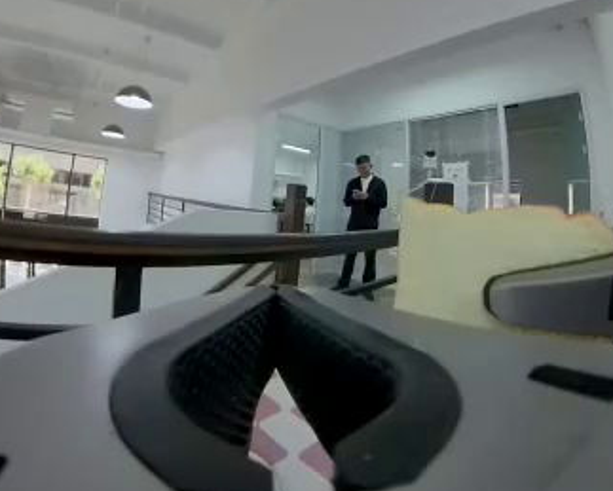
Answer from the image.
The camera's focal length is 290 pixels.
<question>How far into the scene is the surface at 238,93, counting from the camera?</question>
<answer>about 3.144 m</answer>
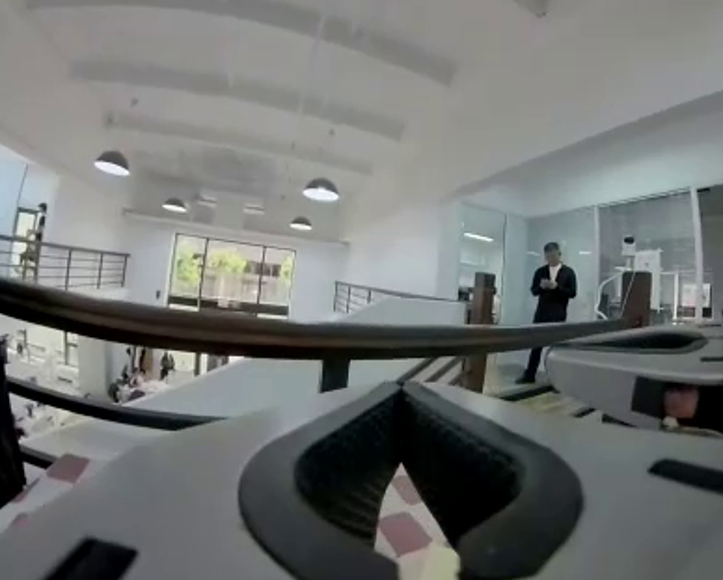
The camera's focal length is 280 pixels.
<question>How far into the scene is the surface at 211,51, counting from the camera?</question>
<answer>about 2.504 m</answer>
